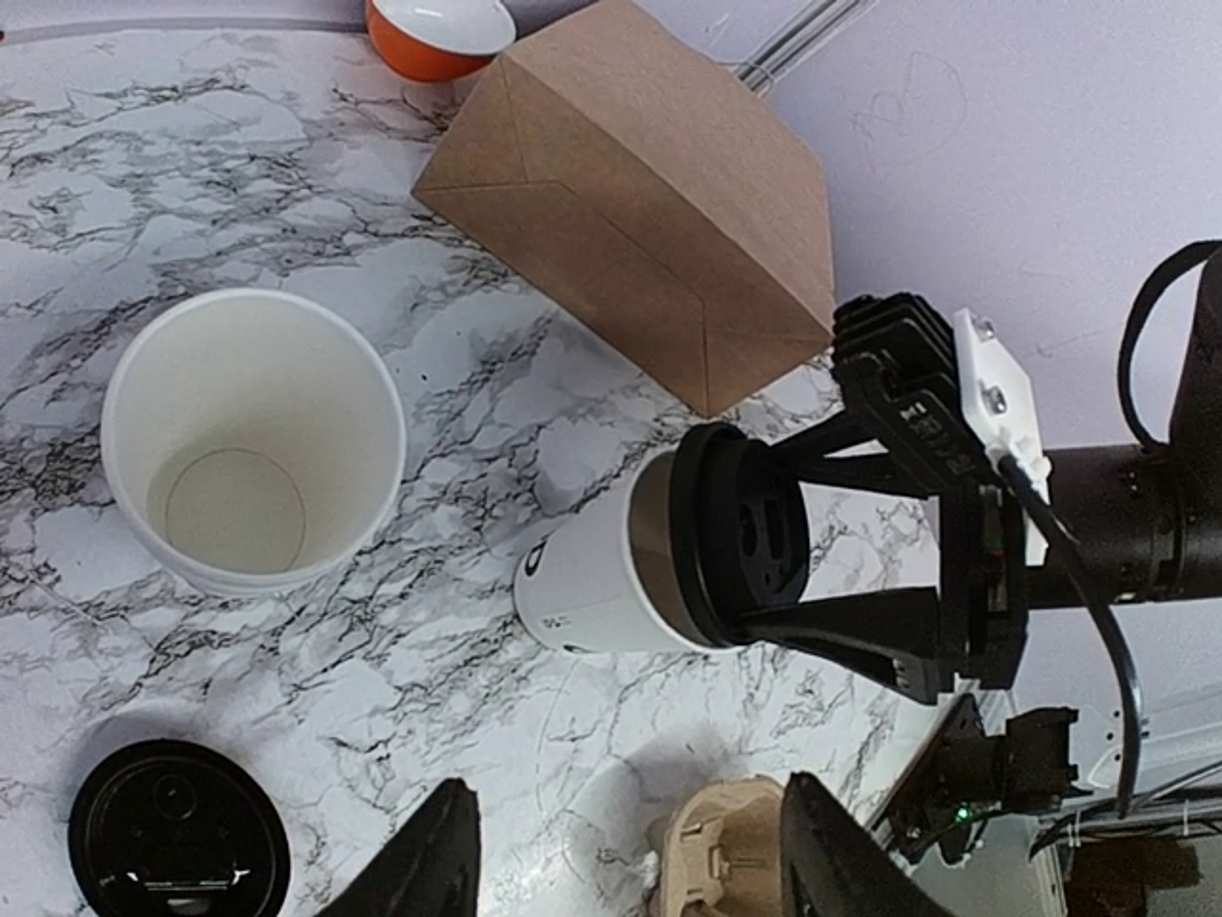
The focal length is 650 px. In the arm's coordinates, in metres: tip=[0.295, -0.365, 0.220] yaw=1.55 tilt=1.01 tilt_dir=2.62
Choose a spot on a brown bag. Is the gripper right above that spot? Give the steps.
Brown bag: at (640, 191)
Where the gripper would land: (342, 750)
Error right in the picture ≈ 0.092 m
Error up in the picture ≈ 0.286 m
Picture right, in the arm's axes = (cos(yaw), sin(yaw)) = (cos(1.55), sin(1.55)) = (0.021, 1.000)
Picture up, in the arm's axes = (-sin(yaw), cos(yaw)) = (-1.000, 0.021)
Move = error right · picture right + error up · picture up = 0.092 · (0.021, 1.000) + 0.286 · (-1.000, 0.021) = (-0.284, 0.098) m
Target = tip + move = (0.295, -0.365) + (-0.284, 0.098) = (0.011, -0.267) m
Distance to move = √((-0.284)² + 0.098²) = 0.300 m
Lined up (within 0.02 m)? 0.300 ≥ 0.02, so no
